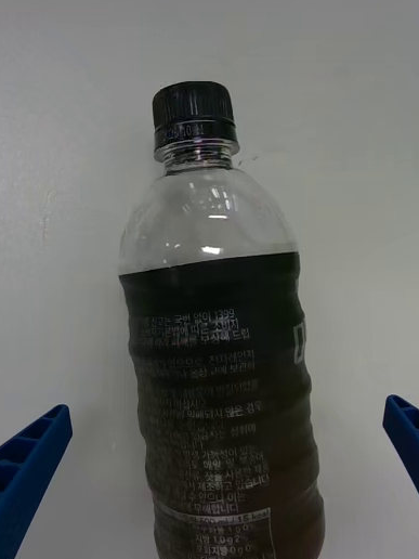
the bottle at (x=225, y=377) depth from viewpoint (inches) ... 5.4
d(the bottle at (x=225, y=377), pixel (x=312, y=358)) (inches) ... 3.9
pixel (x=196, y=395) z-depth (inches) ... 5.4
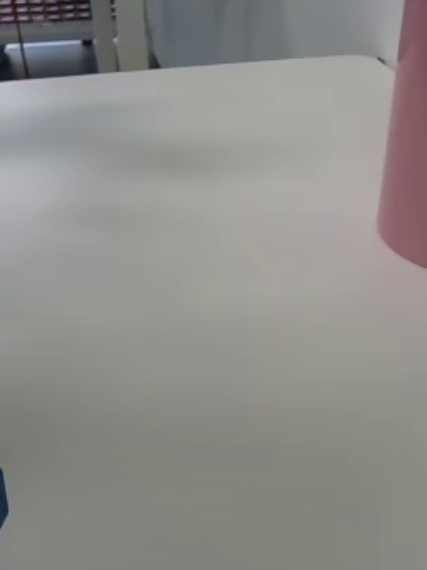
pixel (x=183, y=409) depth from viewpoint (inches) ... 17.1
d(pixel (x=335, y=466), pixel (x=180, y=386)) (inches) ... 4.7
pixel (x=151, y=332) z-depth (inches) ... 19.6
